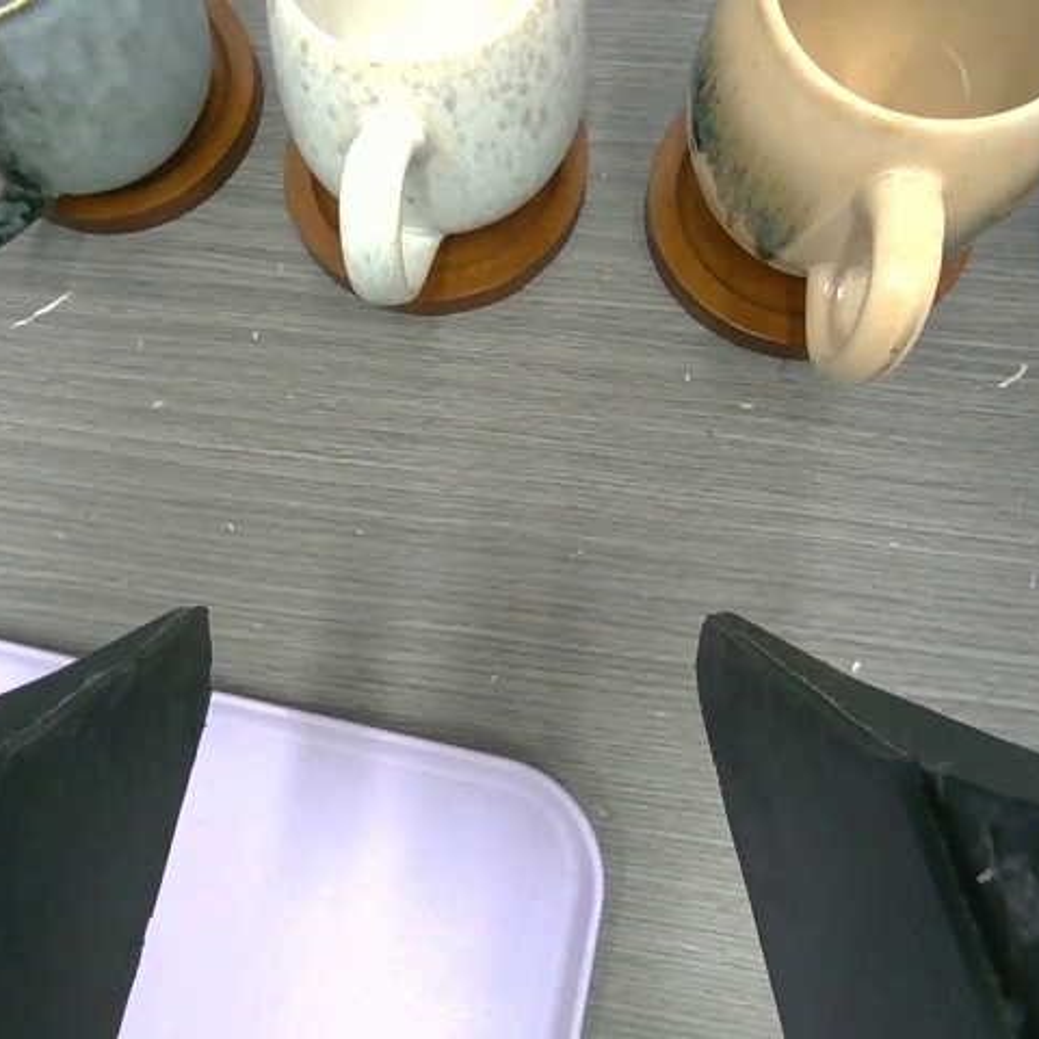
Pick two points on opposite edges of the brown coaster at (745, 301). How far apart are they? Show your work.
Actual size ≈ 8.2 cm
Edges: (653, 168), (789, 358)
Size in the image = √((789 - 653)² + (358 - 168)²) = 234 px
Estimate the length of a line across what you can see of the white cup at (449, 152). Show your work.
Actual size ≈ 8.0 cm
Edges: (301, 152), (566, 152)
Size in the image = 566 - 301 = 265 px
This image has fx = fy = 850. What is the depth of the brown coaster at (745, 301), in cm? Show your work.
Distance from the camera = focal length · actual size / size in the image = 850 · 8.2 / 234 = 29.8 cm
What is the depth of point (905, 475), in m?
0.275
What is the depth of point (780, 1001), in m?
0.112
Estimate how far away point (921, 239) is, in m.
0.201
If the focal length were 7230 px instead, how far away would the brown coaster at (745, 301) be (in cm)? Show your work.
Distance from the camera = focal length · actual size / size in the image = 7230 · 8.2 / 234 = 253.4 cm
